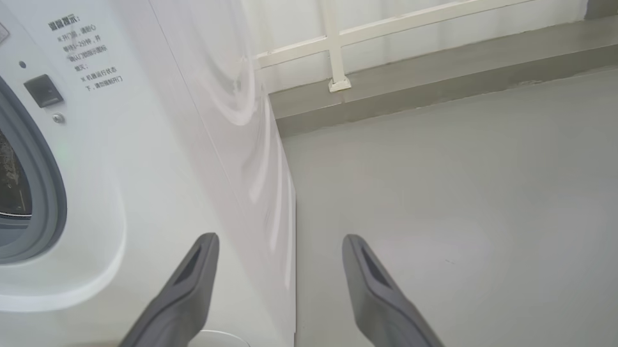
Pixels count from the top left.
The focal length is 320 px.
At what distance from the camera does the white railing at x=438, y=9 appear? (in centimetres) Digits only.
91.9
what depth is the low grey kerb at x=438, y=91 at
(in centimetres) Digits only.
94.4
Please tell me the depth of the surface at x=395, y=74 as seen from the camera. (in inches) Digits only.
40.4
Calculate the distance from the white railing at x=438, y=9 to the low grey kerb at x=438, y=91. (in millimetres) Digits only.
222
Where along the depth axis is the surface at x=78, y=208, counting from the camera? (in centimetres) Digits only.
27.8
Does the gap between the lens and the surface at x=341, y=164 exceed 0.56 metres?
Yes
